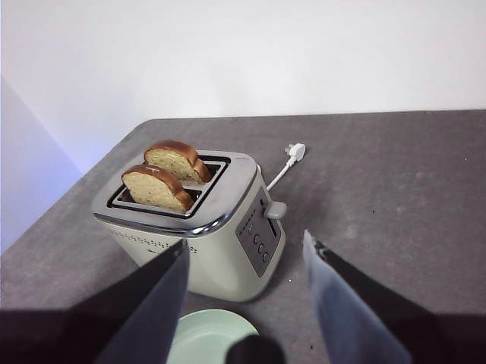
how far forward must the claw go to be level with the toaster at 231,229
26.3 centimeters
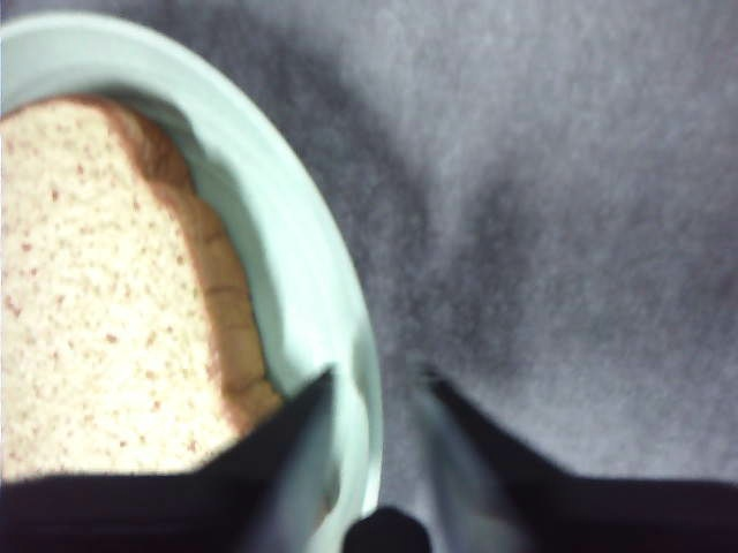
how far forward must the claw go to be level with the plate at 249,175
4.5 centimeters
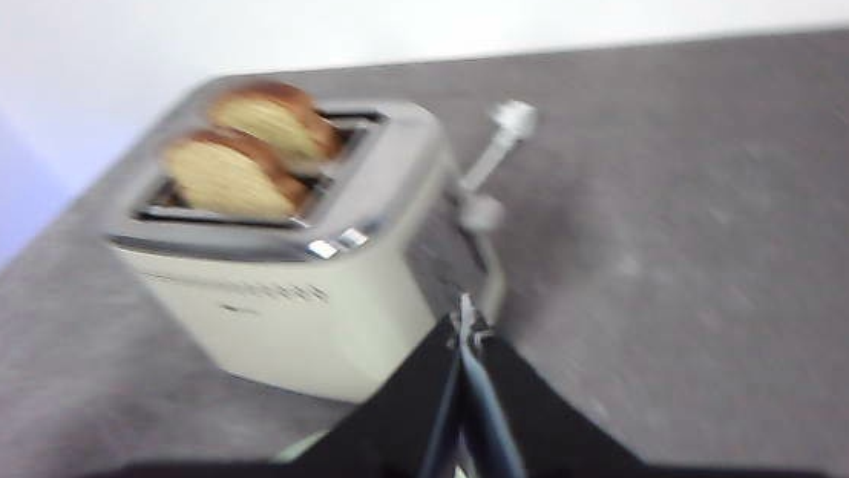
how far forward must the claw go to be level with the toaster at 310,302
27.8 centimeters
